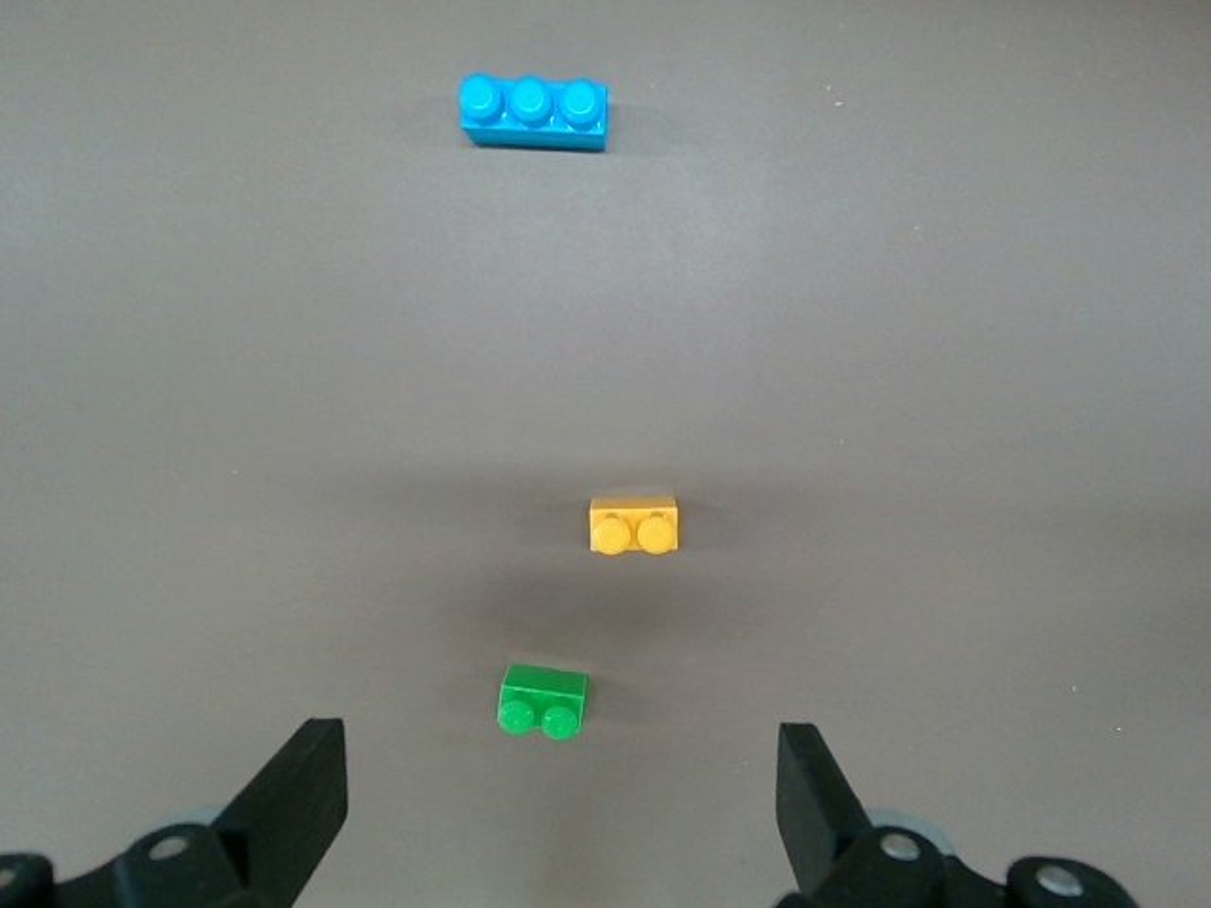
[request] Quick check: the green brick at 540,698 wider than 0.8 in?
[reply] Yes
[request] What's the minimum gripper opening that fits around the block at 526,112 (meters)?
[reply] 0.044 m
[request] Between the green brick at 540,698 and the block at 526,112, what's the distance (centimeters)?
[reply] 40.1 cm
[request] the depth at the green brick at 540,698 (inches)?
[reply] 21.0 in
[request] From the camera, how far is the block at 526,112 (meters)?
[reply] 0.466 m
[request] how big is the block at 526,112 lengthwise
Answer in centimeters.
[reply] 9.3 cm
